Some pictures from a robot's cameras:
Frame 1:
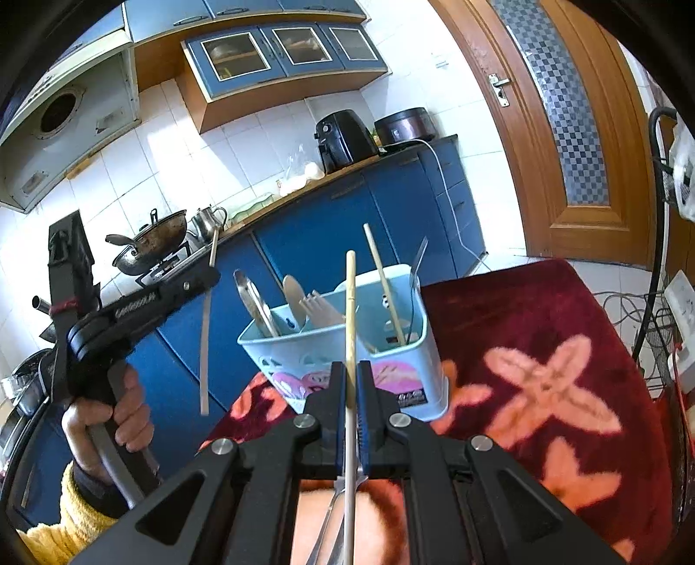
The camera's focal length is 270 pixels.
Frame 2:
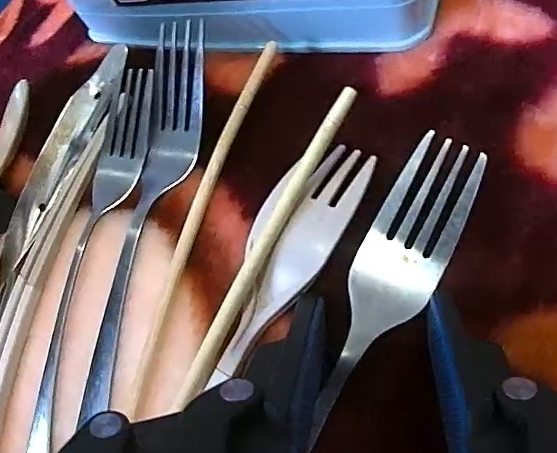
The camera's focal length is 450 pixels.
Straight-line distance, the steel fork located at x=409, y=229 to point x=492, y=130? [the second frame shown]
approximately 4.6cm
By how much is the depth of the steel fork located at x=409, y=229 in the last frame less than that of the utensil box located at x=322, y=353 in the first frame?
10.7cm
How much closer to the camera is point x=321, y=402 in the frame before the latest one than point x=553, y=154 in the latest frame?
2.6cm
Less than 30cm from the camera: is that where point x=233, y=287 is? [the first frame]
no
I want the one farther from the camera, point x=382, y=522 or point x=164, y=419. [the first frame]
point x=164, y=419
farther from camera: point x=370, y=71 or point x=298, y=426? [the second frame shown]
point x=370, y=71
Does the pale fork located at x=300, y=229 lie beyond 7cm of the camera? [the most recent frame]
yes
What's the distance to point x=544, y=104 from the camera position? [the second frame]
approximately 12.8cm
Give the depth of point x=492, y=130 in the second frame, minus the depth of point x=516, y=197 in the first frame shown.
-105.7cm
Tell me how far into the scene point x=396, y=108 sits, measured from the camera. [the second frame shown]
approximately 14.4cm
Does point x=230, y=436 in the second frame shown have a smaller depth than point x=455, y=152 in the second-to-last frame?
yes
